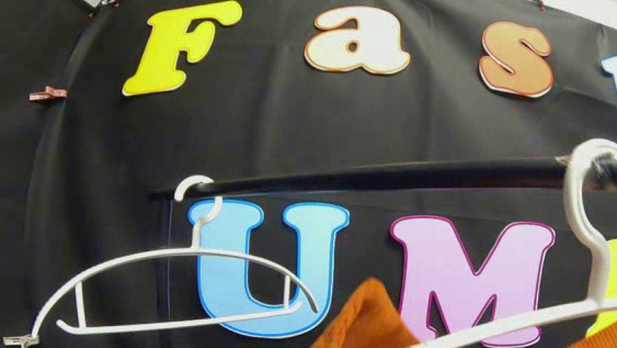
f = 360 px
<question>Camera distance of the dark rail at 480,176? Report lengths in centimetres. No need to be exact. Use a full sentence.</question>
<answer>Relative to the camera, the dark rail at 480,176 sits at a depth of 18 cm.</answer>
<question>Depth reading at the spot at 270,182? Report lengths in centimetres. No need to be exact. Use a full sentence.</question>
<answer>The distance between the lens and the spot at 270,182 is 30 cm.</answer>
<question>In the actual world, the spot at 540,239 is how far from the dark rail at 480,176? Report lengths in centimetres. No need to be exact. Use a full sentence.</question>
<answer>Measured in 3D, the distance from the spot at 540,239 to the dark rail at 480,176 is 56 cm.</answer>
